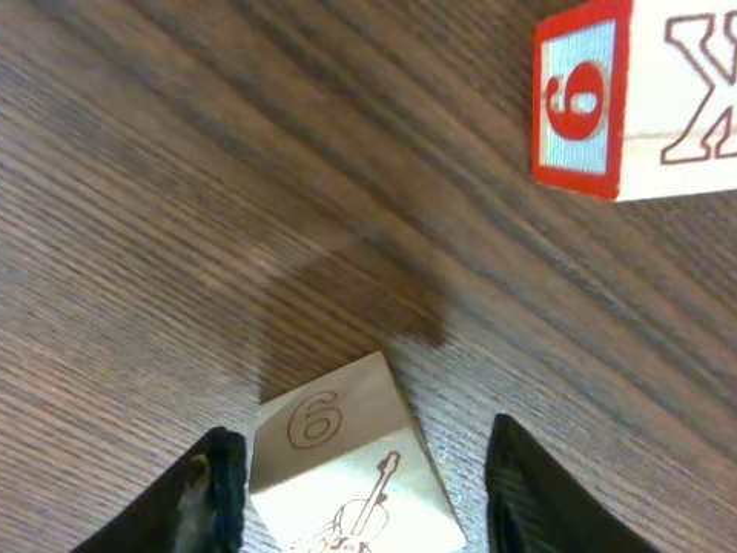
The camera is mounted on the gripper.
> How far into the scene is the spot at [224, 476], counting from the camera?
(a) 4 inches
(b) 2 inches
(a) 4 inches
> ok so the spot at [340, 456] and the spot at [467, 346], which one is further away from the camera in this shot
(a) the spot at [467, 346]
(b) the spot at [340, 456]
(a) the spot at [467, 346]
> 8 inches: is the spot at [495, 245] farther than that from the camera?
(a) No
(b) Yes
(a) No
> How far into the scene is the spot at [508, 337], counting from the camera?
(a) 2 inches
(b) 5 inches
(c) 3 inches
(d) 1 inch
(b) 5 inches
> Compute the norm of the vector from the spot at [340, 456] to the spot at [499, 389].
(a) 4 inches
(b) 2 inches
(b) 2 inches
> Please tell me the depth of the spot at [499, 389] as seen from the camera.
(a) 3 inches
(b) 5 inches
(b) 5 inches
